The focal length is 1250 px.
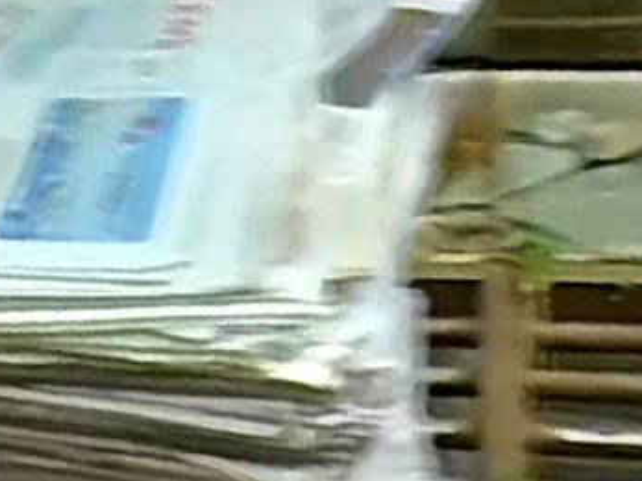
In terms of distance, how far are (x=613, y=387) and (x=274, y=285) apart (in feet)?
1.414

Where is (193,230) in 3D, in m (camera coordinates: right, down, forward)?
(-0.060, -0.005, 0.588)

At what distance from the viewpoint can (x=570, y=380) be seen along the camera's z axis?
3.057 ft

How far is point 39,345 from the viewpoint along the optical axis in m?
0.562

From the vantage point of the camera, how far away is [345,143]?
0.665 meters

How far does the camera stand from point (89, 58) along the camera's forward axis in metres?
0.727

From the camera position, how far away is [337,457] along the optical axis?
0.584m

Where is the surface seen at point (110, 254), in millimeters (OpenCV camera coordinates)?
(-99, 6, 581)

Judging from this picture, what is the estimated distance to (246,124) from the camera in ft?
2.228

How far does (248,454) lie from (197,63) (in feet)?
0.808

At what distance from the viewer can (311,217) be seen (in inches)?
23.35

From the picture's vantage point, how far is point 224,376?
55.9 cm

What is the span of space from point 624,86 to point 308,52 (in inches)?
38.07

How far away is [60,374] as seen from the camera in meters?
0.569

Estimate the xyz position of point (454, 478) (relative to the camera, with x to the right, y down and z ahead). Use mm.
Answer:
(85, 156, 838)

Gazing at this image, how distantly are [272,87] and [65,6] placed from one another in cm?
19.4
